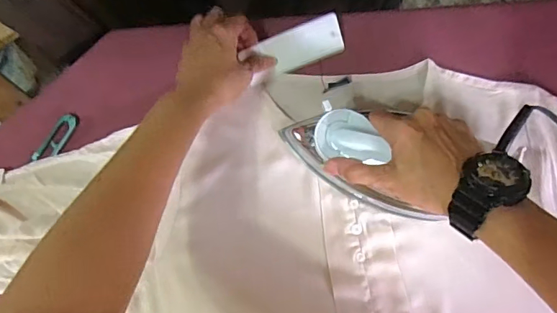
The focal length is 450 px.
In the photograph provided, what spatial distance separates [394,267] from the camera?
503 millimetres

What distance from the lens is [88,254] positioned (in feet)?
1.004

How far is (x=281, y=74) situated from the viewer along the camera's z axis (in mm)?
528

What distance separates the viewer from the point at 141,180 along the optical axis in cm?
35.1

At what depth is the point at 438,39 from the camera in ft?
1.704

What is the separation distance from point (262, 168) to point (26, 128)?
282mm

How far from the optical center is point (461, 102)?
50.8 cm

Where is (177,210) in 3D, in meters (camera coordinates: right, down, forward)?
(-0.116, 0.062, 0.525)

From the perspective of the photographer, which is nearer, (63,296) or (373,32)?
(63,296)

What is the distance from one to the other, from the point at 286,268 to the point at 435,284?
6.72 inches

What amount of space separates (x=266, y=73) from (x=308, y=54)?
5.4 centimetres

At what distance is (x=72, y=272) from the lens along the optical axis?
11.62 inches

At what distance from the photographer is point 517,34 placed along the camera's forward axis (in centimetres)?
51.7

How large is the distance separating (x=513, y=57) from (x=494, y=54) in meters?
0.023

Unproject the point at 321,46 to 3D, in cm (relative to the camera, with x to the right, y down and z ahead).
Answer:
(5.0, -12.9, 51.7)

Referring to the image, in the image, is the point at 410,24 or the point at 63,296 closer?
the point at 63,296

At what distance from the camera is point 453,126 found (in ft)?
1.256

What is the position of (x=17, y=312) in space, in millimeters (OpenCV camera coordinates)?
(-151, 90, 271)

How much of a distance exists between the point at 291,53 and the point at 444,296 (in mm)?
327

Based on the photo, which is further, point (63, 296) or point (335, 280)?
point (335, 280)

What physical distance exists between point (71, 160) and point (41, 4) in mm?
173
